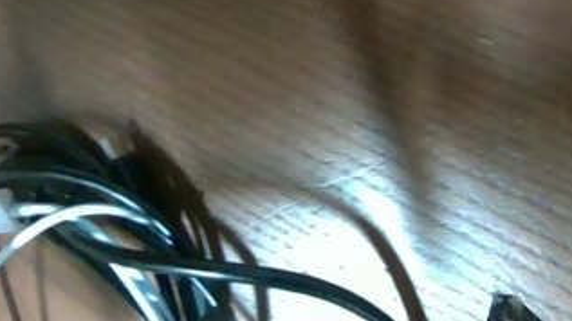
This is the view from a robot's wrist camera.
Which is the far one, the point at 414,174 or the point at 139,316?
The point at 139,316 is further away.
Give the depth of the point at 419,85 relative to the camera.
It's roughly 14.1 centimetres from the lens.
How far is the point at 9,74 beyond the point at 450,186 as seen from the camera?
By about 6.1 centimetres.
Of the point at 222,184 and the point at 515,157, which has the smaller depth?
The point at 515,157, by the look of it.
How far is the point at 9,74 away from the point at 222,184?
Roughly 8.6 centimetres in a straight line.
